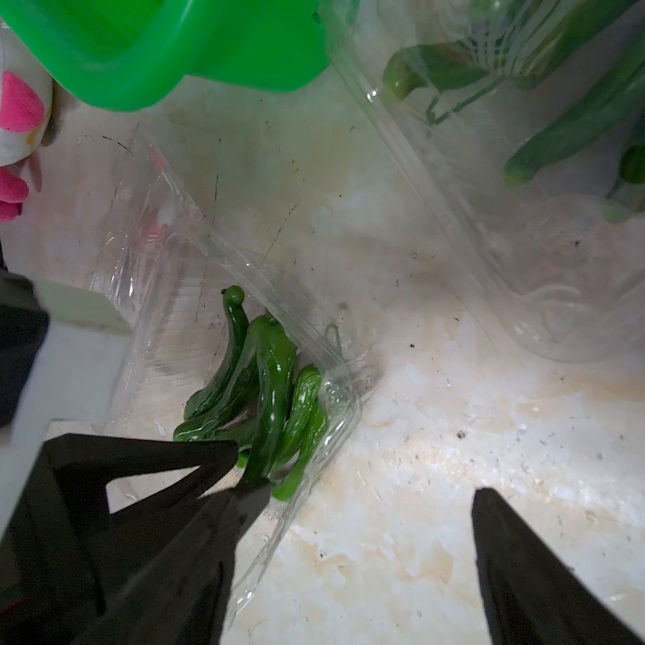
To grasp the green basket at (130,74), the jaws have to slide left.
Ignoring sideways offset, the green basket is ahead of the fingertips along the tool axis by 0.075 m.
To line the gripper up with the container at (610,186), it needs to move 0.096 m to the right.
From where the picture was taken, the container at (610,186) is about 0.134 m away.
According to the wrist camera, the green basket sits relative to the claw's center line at 0.101 m up.
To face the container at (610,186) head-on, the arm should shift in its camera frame up.
